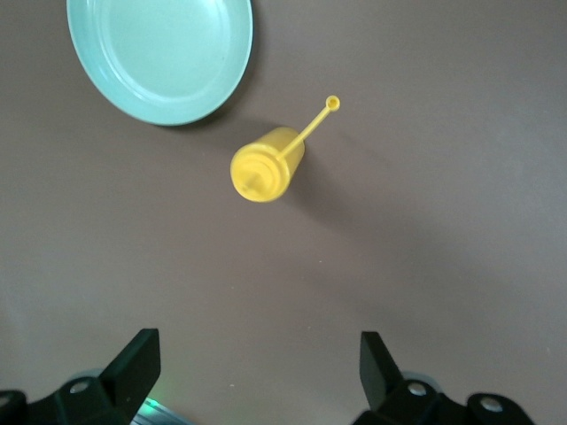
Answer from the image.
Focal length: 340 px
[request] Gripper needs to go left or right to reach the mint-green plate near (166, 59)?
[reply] left
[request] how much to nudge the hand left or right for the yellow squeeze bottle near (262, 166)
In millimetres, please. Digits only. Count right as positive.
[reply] -6
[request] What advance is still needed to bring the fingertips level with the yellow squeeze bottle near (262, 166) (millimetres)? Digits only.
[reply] 104
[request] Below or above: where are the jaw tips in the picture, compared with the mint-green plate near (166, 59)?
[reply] below
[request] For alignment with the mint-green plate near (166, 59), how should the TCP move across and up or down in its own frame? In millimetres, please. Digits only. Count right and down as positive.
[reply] -120, -205
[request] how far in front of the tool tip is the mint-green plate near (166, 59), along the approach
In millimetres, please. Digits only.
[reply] 242
